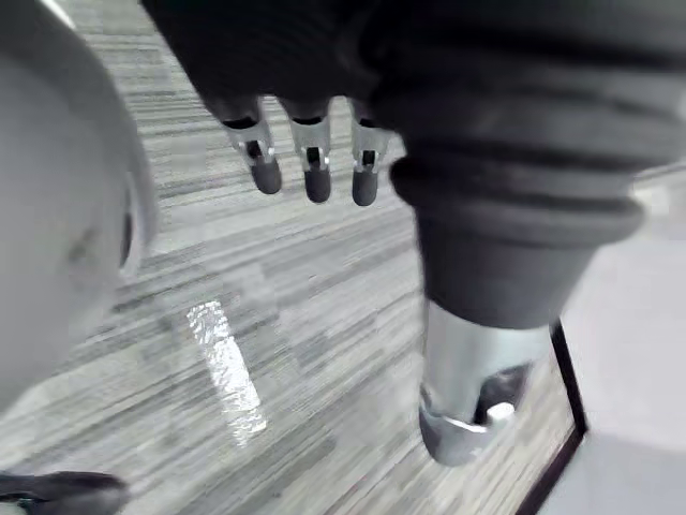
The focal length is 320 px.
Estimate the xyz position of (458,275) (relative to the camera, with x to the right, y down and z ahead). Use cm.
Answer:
(3.5, 0.3, 10.6)

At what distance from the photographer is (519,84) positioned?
0.073 meters

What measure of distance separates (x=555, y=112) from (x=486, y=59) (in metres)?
0.020

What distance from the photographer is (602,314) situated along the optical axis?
1.002m

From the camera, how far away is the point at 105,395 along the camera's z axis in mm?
443

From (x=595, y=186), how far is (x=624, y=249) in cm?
109.3

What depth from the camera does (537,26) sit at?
67 mm

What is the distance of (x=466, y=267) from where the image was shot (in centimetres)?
10.3

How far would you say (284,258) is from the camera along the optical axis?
615mm

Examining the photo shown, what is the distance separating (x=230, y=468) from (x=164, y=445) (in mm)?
114

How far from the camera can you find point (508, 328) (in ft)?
0.362

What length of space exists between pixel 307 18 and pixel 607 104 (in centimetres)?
7.8

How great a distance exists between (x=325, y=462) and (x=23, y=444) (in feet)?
1.481

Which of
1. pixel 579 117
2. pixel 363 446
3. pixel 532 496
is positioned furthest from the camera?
pixel 532 496

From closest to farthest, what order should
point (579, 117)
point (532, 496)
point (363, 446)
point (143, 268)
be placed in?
point (579, 117) < point (143, 268) < point (363, 446) < point (532, 496)

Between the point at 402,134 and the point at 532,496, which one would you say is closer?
the point at 402,134

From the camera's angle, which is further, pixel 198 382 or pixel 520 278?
pixel 198 382

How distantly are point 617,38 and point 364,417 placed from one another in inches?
28.19

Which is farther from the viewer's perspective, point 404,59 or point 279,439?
point 279,439

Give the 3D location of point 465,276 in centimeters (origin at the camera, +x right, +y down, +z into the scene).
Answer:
(3.7, 0.3, 10.4)

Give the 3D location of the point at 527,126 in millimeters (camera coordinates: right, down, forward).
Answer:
(42, -34, 77)

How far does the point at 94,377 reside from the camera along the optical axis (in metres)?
0.439

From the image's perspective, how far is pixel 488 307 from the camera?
10.7 cm
